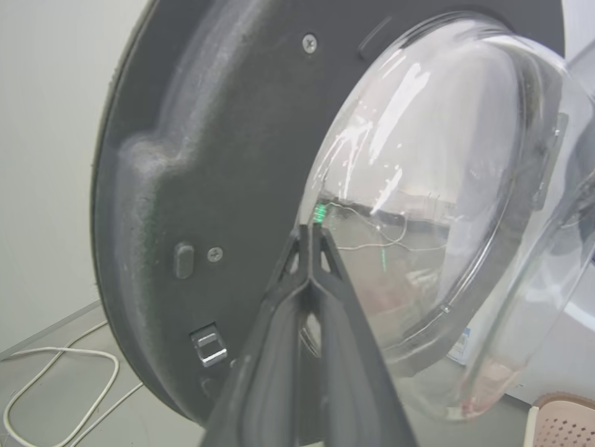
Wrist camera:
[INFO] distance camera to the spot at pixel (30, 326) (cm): 86
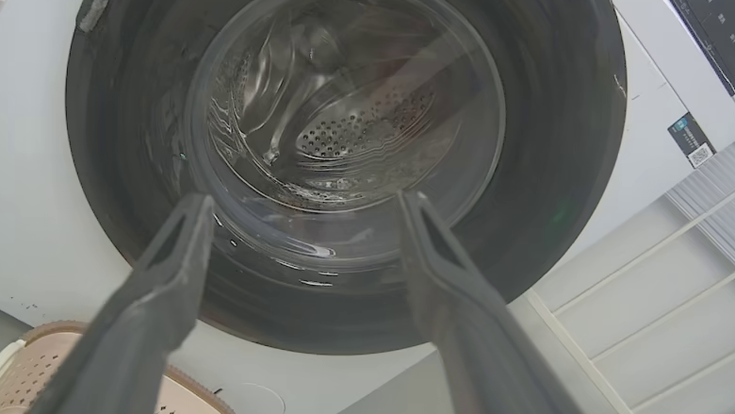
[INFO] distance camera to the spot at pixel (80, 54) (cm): 35
